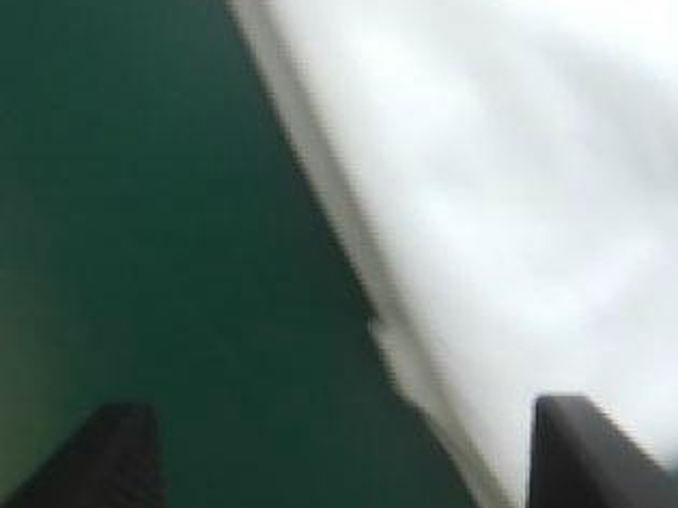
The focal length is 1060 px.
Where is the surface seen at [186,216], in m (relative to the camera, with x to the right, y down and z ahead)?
(-0.033, -0.008, 0.231)

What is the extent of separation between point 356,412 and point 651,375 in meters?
0.06

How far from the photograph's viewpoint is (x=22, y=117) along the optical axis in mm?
230

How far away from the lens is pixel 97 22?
229 mm

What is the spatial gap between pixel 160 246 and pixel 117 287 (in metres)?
0.01

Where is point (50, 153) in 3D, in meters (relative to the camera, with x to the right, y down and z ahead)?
(-0.063, -0.022, 0.230)

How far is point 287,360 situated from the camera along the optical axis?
23.5 centimetres

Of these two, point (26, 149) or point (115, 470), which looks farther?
point (26, 149)

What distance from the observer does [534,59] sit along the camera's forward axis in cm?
22.0

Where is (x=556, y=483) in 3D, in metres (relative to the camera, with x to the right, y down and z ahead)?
(0.021, 0.022, 0.106)

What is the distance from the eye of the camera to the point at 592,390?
0.751ft

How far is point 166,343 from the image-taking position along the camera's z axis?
23.4 centimetres

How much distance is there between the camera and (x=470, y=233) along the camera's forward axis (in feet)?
0.71

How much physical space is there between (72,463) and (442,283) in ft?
0.42

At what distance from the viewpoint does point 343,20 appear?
8.30 inches

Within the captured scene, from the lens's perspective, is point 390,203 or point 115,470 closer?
point 115,470

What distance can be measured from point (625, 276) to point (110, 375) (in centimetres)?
11.4

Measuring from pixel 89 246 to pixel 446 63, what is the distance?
8.6 cm

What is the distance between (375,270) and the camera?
23.2 centimetres

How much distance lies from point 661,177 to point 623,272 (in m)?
0.02

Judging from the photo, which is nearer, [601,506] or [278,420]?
[601,506]
